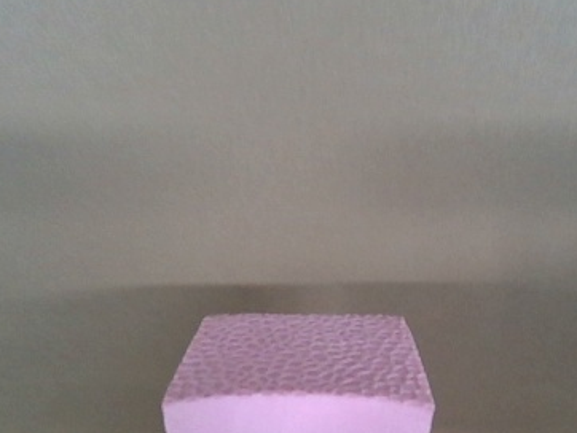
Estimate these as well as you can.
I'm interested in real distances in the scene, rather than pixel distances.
The straight-line distance between the spot at pixel 235,293 and the spot at pixel 152,411 is 6.7 cm.
In camera coordinates, the spot at pixel 574,242 has a depth of 24.5 cm.
The z-distance from the camera to the spot at pixel 152,411 is 26.7 cm.
